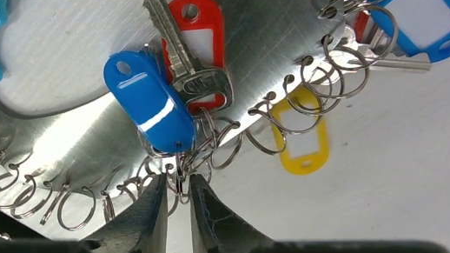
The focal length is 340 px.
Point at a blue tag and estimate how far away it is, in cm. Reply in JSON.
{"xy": [446, 47], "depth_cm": 12.7}
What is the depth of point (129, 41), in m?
0.13
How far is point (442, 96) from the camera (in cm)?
14.5
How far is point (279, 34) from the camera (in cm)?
12.3
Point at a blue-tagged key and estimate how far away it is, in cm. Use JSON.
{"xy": [153, 105], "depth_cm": 13.3}
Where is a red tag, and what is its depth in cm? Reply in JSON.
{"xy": [205, 16], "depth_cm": 11.7}
